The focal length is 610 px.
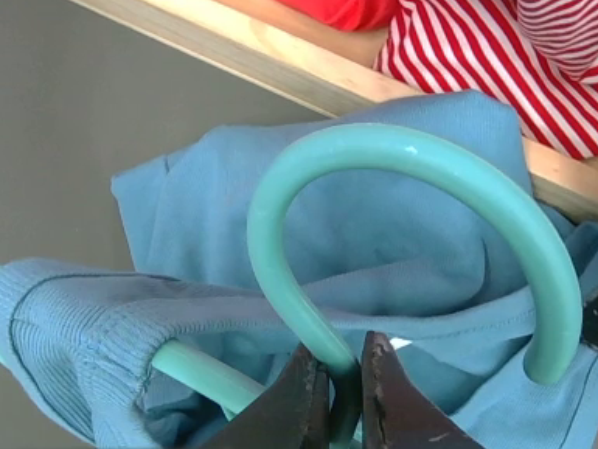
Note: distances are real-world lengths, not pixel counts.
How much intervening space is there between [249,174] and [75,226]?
134 mm

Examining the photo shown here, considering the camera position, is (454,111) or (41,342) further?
(454,111)

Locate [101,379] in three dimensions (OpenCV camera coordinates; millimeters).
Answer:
(-48, 38, 147)

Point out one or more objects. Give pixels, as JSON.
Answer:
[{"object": "thin teal-green plastic hanger", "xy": [413, 160]}]

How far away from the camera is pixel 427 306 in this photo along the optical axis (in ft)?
1.012

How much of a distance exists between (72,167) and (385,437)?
0.355 m

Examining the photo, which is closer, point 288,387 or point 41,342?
point 288,387

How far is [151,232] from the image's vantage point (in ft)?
1.173

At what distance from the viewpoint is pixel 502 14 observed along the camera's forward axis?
0.314 meters

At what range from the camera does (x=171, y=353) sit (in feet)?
0.472

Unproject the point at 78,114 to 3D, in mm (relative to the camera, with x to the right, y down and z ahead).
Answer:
(-140, -70, 403)

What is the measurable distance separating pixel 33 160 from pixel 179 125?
9.6cm

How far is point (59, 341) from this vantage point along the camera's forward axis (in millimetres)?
151

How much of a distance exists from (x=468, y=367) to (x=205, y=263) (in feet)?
0.485

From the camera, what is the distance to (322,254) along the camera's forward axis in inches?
12.83

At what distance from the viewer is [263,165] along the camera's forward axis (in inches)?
12.59

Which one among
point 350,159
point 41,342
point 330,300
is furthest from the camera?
point 330,300

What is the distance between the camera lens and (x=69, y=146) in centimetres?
39.9
